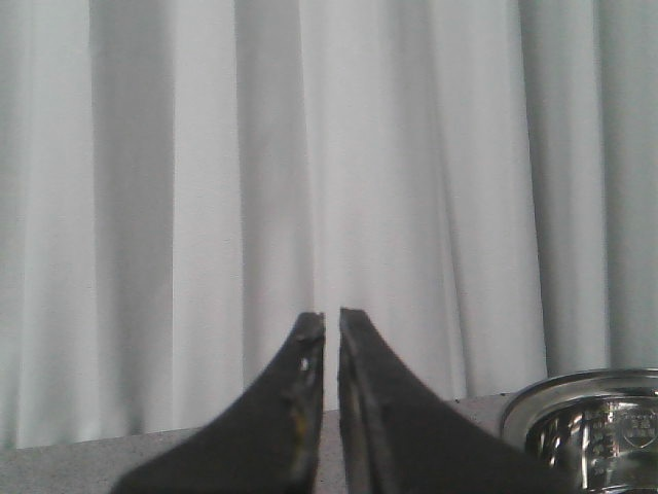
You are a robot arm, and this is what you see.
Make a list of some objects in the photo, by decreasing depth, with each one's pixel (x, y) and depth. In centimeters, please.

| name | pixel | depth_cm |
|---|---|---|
| white curtain | [181, 181] | 62.0 |
| shiny metal bowl | [599, 427] | 38.6 |

